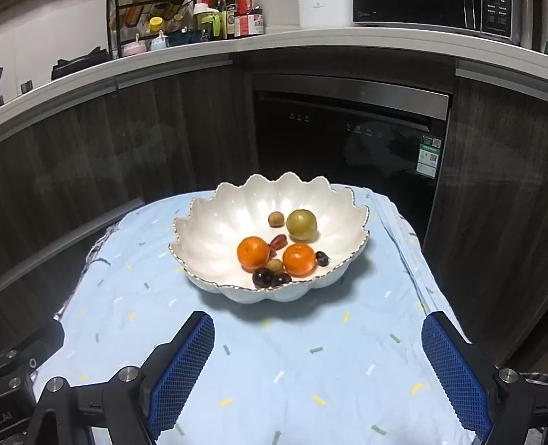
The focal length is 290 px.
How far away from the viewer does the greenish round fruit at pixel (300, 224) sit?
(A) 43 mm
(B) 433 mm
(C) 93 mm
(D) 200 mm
B
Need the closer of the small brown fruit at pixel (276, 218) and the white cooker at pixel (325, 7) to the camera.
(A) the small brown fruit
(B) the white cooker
A
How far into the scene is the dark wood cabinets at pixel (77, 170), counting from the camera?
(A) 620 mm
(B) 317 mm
A
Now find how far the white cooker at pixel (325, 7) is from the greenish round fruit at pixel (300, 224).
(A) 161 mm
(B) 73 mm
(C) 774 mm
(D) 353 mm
C
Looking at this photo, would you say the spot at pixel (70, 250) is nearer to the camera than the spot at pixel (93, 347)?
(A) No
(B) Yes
A
